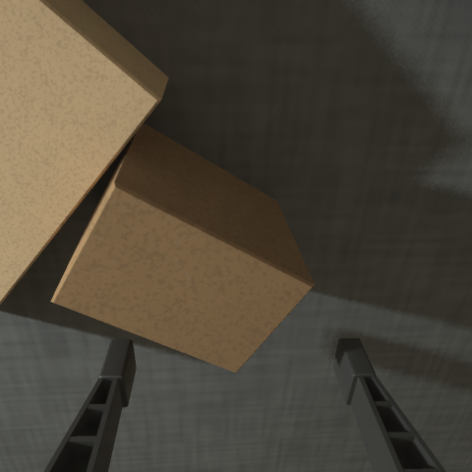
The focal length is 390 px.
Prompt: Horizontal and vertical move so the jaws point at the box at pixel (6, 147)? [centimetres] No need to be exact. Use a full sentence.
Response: Centering the claw on the box at pixel (6, 147) means moving it 7 centimeters left and 9 centimeters up.

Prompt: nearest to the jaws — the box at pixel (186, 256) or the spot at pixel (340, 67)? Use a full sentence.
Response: The jaws are nearer to one of the box at pixel (186, 256) and the spot at pixel (340, 67), namely the box at pixel (186, 256).

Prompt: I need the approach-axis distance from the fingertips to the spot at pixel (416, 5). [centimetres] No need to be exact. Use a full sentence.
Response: For the fingertips to be even with the spot at pixel (416, 5), the arm must advance 4 centimeters.

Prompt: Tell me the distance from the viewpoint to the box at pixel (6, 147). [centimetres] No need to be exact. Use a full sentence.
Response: Along the camera's viewing axis, the box at pixel (6, 147) is 11 centimeters out.

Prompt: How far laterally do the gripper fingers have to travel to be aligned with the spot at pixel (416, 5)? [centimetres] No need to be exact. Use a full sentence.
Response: The lateral offset of the spot at pixel (416, 5) from the gripper fingertips is 7 centimeters right.

